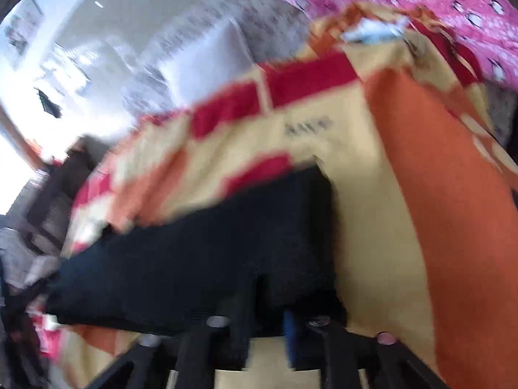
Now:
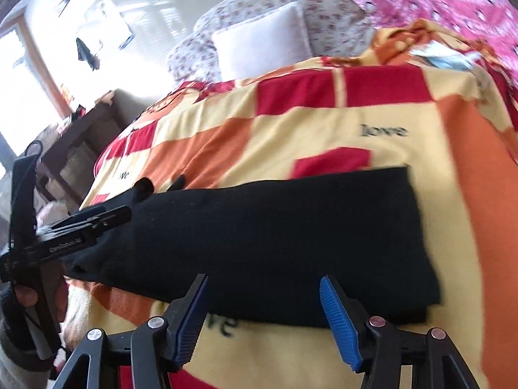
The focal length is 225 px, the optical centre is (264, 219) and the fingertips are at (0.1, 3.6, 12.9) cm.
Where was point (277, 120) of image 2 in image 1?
[210, 141]
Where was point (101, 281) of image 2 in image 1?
[84, 322]
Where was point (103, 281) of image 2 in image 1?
[86, 322]
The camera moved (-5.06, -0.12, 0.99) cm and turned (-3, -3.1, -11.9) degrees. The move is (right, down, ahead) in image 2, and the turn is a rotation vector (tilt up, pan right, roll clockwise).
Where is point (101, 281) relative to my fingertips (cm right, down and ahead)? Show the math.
In image 1: (84, 322)
Lens distortion: too large to triangulate
Depth by eye ≈ 21.1 cm
Right of the camera ≈ -19.7 cm
Down from the camera ≈ 7.5 cm
From the fingertips = (right, down, depth) - fingertips = (-19.7, 7.5, 21.1) - (0.1, 3.6, 12.9) = (-19.8, 3.9, 8.2) cm
Would closing now pinch that exact spot? no
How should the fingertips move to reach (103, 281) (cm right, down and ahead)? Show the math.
In image 1: (86, 322)
Lens distortion: too large to triangulate
Depth by eye ≈ 20.9 cm
Right of the camera ≈ -19.2 cm
Down from the camera ≈ 7.4 cm
From the fingertips = (right, down, depth) - fingertips = (-19.2, 7.4, 20.9) - (0.1, 3.6, 12.9) = (-19.3, 3.8, 8.0) cm
Would closing now pinch that exact spot? no
